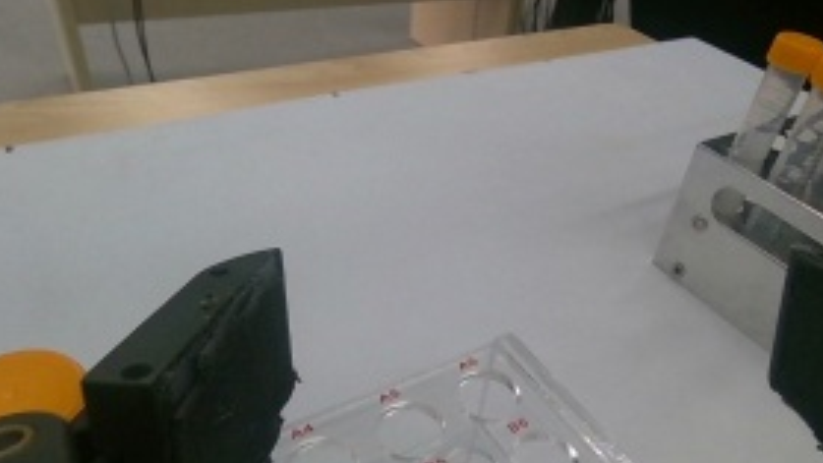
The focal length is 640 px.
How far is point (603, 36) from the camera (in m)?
0.679
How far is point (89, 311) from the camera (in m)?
0.272
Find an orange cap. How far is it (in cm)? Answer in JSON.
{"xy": [30, 381], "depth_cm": 9.7}
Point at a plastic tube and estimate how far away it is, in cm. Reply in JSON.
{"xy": [794, 54], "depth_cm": 26.2}
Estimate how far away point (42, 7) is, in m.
2.283
